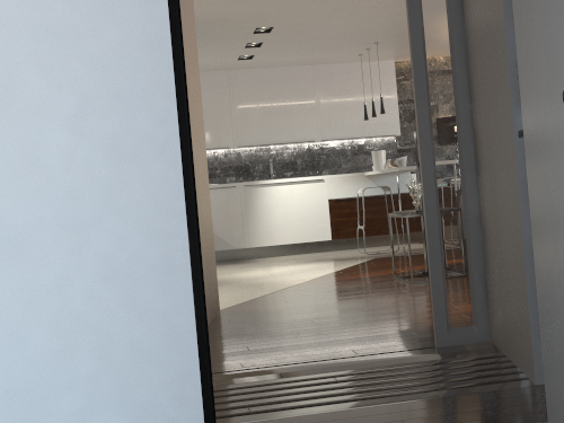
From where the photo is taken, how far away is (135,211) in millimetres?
2484

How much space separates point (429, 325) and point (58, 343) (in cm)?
346

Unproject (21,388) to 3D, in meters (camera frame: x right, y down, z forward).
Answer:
(-0.63, 0.43, 2.45)

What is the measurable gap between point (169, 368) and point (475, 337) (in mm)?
2686

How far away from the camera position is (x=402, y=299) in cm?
698

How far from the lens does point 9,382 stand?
2.45 metres

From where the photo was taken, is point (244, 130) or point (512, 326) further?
point (244, 130)

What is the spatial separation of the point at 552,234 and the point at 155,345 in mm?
1022

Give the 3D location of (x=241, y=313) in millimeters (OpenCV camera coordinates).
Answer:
(-279, 716, 7056)

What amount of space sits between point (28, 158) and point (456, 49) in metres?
2.89

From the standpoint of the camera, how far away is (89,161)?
2.47m

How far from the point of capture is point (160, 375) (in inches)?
98.2

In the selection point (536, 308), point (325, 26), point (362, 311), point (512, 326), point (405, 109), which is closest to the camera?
point (536, 308)

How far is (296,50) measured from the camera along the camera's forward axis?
11788mm

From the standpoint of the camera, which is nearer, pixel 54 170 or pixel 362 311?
pixel 54 170

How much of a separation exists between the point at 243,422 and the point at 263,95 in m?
9.85

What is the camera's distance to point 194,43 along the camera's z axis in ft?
23.4

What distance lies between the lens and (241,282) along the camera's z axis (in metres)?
9.52

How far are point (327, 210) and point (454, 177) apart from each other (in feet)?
26.6

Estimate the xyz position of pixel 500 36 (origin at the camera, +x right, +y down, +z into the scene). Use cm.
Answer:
(87, -69, 388)

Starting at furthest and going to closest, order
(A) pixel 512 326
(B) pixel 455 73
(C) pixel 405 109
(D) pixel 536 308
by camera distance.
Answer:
(C) pixel 405 109
(B) pixel 455 73
(A) pixel 512 326
(D) pixel 536 308

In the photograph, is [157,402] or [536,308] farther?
[536,308]

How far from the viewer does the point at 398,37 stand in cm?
1141
